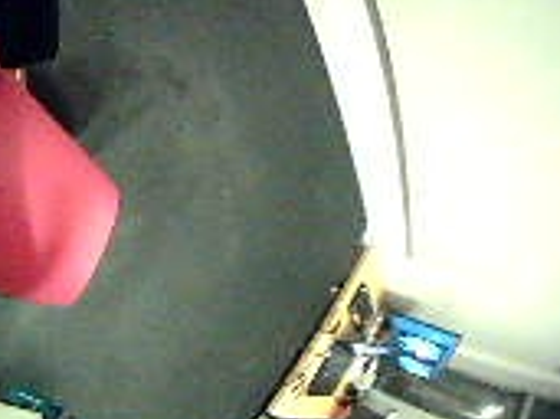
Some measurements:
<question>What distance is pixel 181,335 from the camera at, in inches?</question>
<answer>It's roughly 14.9 inches from the lens.</answer>
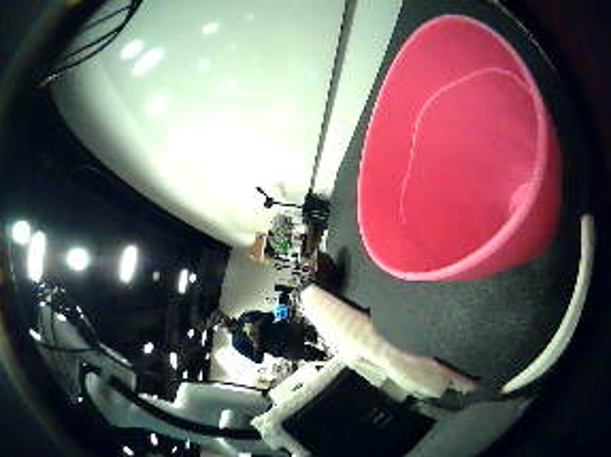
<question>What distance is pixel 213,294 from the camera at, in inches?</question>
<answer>It's roughly 209.6 inches from the lens.</answer>
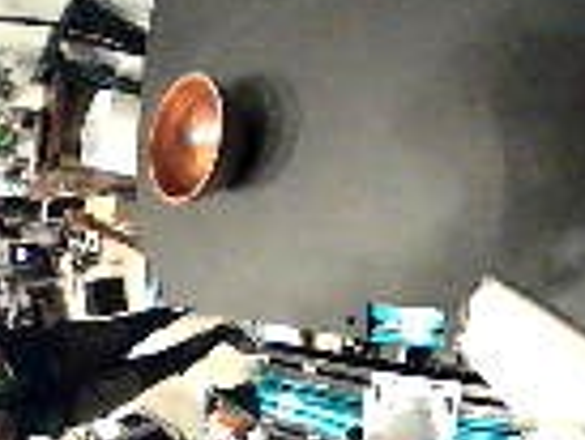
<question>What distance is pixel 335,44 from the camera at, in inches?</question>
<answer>It's roughly 16.5 inches from the lens.</answer>
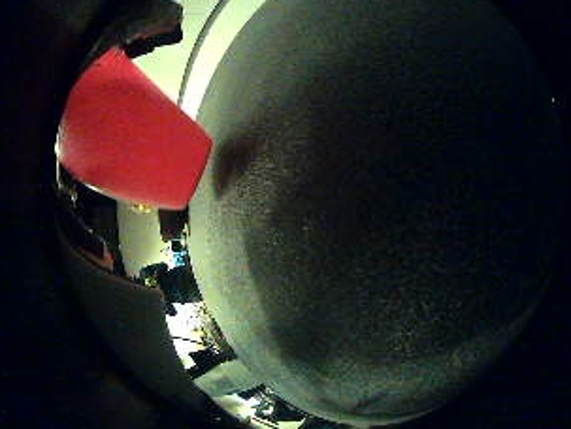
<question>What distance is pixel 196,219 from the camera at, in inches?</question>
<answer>It's roughly 8.8 inches from the lens.</answer>
